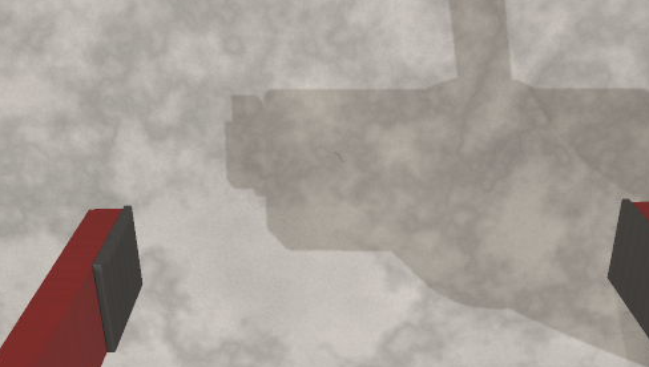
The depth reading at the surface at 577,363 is 9.7 inches.
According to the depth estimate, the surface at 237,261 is 9.5 inches from the camera.
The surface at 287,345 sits 9.8 inches from the camera.
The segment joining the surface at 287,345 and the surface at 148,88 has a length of 4.0 inches.
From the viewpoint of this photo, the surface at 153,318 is 9.8 inches away.
